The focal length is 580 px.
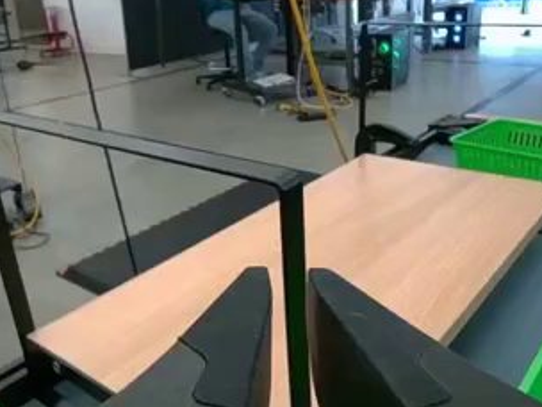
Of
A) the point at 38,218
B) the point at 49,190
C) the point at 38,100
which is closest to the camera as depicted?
the point at 38,218

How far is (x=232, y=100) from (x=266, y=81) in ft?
1.286

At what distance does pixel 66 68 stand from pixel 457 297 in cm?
567.5

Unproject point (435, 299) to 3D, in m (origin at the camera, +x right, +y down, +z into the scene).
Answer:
(0.099, 0.057, 0.354)

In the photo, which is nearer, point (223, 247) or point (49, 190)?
point (223, 247)

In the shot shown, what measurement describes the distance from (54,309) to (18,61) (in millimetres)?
3849

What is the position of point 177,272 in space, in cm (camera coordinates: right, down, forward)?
(-6.6, 4.8, 40.1)

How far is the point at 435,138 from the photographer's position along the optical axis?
800 mm

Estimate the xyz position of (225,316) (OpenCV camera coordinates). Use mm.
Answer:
(-7, 16, 82)

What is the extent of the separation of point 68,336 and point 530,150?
50.5cm

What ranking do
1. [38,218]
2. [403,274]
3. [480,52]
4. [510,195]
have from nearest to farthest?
[403,274] → [510,195] → [38,218] → [480,52]

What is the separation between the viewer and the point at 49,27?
508.0 cm

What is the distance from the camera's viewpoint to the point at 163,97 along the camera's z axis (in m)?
5.111

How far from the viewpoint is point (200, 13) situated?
18.422ft

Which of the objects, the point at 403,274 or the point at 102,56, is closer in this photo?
the point at 403,274

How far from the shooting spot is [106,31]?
554.5cm

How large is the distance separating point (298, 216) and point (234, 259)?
24.3 centimetres

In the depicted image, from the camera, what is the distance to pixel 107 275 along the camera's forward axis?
2.331 meters

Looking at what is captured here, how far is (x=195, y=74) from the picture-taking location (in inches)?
224.92

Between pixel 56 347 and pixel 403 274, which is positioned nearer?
pixel 56 347

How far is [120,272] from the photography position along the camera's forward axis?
234.4 cm

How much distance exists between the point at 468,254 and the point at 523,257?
11.8cm

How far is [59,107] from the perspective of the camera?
4.559 m
